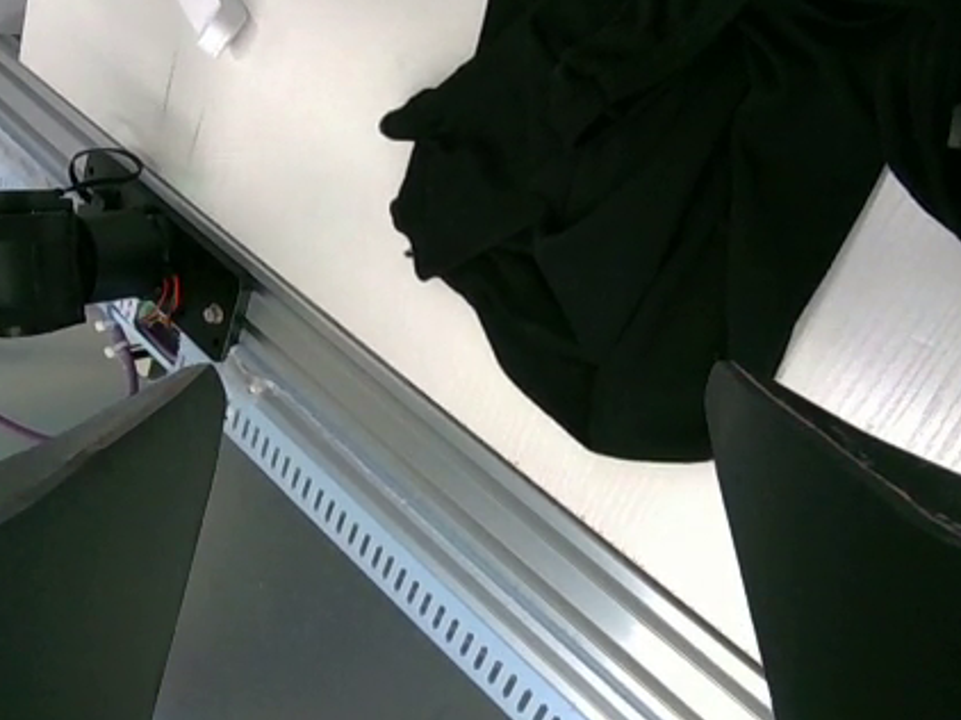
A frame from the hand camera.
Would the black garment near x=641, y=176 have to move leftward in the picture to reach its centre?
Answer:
yes
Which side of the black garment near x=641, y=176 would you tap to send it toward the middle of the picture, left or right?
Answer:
right
